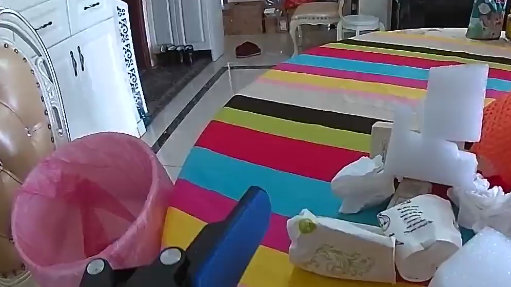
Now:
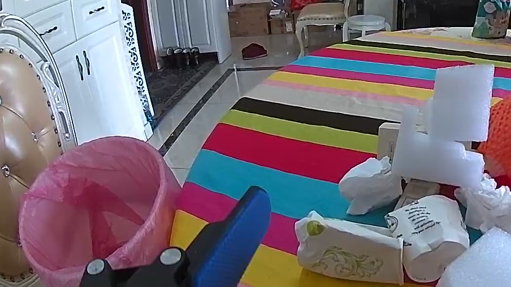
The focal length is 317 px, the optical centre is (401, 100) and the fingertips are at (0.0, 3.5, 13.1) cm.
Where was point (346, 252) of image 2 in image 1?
[338, 250]
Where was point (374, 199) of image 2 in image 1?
[366, 197]
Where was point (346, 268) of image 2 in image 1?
[337, 266]
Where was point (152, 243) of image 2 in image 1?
[144, 240]
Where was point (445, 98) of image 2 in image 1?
[438, 98]
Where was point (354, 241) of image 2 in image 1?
[346, 240]
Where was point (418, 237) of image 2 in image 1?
[410, 236]
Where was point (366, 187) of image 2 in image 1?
[358, 186]
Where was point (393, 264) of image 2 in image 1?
[385, 263]
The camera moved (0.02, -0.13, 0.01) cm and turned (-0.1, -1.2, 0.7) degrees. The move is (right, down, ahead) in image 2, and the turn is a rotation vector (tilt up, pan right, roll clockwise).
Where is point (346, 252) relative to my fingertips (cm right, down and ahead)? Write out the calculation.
In image 1: (338, 250)
Lens distortion: too large to triangulate
Depth by eye ~ 21.7 cm
Right of the camera ~ -4.2 cm
Down from the camera ~ 11.5 cm
From the fingertips = (right, down, depth) - fingertips = (-4.2, 11.5, 21.7) - (0.0, 3.5, 13.1) = (-4.2, 8.0, 8.6) cm
If I closed now, would that point be between the fingertips? no
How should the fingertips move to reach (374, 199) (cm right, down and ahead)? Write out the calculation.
In image 1: (366, 197)
Lens distortion: small
With the camera's turn undone = (366, 197) rotated by (0.1, 1.2, -0.7) degrees = (374, 197)
Disparity in y = 197 - 199 = -2 px, too small to triangulate
Depth by eye ~ 29.3 cm
Right of the camera ~ -2.6 cm
Down from the camera ~ 9.4 cm
From the fingertips = (right, down, depth) - fingertips = (-2.6, 9.4, 29.3) - (0.0, 3.5, 13.1) = (-2.6, 5.9, 16.2) cm
If I closed now, would that point be between the fingertips? no
